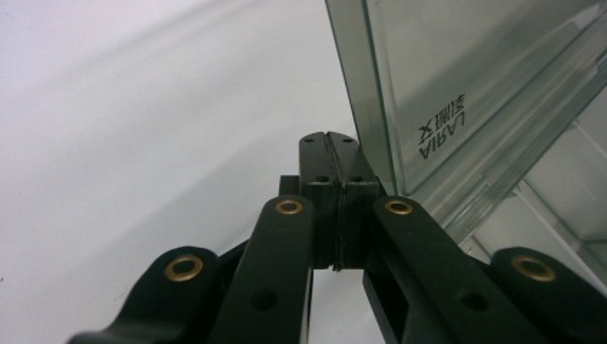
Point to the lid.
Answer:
[458,79]

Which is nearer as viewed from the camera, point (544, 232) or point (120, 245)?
point (120, 245)

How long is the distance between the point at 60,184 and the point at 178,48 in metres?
0.083

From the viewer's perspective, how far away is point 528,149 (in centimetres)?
13.1

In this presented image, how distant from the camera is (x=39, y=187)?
12.8cm

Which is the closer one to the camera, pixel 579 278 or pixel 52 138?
pixel 579 278

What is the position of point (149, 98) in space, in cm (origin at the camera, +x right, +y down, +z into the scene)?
(-7.3, -3.5, 14.7)

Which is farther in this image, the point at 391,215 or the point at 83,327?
the point at 83,327

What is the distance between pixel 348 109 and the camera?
16.4cm

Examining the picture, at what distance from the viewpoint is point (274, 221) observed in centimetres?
7.2

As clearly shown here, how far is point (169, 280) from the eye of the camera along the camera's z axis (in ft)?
0.188

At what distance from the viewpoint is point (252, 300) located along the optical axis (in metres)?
0.052

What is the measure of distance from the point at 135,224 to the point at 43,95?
2.90 inches

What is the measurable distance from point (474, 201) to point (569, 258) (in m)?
0.097

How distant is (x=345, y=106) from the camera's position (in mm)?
164

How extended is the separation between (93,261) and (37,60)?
98mm

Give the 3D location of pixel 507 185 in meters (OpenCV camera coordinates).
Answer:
(0.084, 0.006, 0.126)

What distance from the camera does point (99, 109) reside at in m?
0.142
